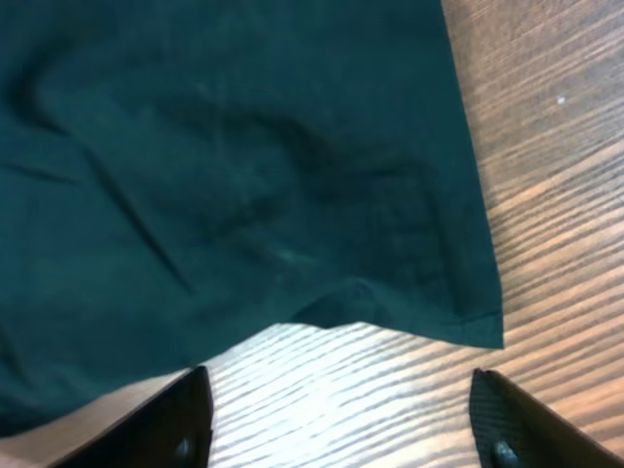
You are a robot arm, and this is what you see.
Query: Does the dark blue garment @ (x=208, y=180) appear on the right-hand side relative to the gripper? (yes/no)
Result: no
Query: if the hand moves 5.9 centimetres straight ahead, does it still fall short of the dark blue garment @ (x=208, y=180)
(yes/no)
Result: yes
